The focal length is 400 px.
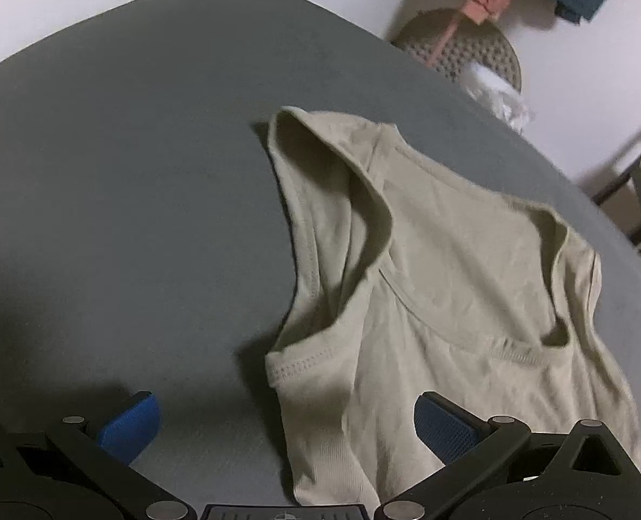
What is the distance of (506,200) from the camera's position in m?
0.352

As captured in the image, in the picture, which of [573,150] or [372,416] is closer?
[372,416]

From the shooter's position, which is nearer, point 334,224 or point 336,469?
point 336,469

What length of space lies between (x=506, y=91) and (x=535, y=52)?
0.259 meters

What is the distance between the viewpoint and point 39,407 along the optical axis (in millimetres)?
146

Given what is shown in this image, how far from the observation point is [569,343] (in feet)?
0.911

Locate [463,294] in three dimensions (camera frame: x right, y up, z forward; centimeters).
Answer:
(10.2, -2.3, 27.3)

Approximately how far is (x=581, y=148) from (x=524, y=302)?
56.78 inches

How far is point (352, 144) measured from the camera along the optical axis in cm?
31.8

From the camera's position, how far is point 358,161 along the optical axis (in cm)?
30.3

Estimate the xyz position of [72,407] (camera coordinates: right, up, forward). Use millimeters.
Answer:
(-116, -68, 153)

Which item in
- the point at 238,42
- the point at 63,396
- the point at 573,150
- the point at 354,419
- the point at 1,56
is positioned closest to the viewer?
the point at 63,396

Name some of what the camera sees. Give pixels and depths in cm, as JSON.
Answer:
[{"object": "dark grey bed", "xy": [80, 194], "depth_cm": 21.3}, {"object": "round stool", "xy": [464, 51], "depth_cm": 129.4}]

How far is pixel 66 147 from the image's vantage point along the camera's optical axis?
0.226 m

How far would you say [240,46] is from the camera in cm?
35.6

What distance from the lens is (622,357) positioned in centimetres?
32.5

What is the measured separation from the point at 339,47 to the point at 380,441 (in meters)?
0.411

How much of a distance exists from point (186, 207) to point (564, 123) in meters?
1.586
